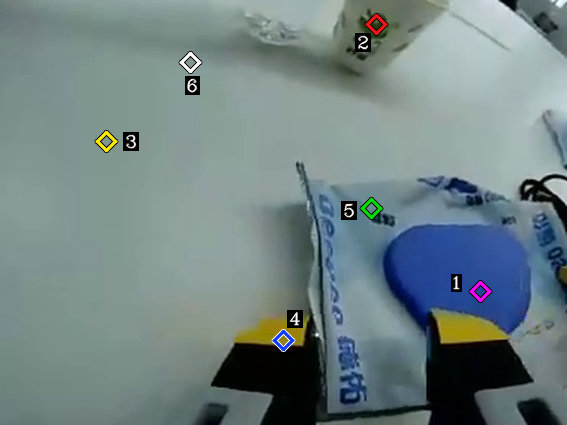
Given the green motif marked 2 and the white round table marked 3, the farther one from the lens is the green motif.
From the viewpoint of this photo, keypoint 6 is 182 mm away.
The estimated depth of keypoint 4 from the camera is 93 mm.
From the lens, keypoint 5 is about 159 mm away.
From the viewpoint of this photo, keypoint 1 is 145 mm away.
